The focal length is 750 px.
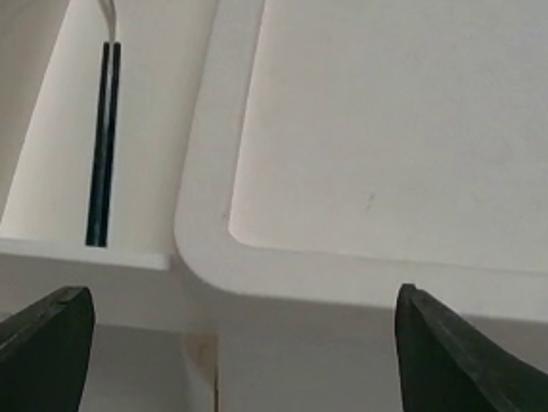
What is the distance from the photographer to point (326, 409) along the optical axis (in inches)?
11.54

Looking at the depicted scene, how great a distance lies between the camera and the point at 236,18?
25.8 centimetres

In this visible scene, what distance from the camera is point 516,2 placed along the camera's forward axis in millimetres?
280

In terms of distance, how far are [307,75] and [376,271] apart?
0.265 feet

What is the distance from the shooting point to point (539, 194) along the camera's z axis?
0.784 feet

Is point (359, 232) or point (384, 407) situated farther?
point (384, 407)

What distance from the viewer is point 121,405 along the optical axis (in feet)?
1.429

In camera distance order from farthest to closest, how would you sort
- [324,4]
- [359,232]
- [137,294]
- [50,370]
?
[324,4] → [137,294] → [359,232] → [50,370]

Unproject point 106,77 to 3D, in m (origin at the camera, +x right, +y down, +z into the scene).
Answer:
(-0.075, -0.057, 0.336)

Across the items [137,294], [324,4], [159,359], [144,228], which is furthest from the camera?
[159,359]

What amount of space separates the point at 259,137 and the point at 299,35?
1.80 inches

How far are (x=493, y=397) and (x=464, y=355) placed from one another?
1.6 centimetres

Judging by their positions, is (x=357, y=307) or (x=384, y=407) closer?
(x=357, y=307)

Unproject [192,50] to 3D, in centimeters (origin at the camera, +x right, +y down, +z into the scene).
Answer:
(-3.9, -7.4, 36.1)

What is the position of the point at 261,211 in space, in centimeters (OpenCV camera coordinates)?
(-0.4, 0.2, 22.9)

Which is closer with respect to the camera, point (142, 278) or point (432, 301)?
point (432, 301)

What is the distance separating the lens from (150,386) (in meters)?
0.442

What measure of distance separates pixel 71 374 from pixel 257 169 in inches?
4.40

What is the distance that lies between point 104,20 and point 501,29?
0.194 metres

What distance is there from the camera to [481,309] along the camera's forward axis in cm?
19.8

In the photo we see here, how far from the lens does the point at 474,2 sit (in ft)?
0.913

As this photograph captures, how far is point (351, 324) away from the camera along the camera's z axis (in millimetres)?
216
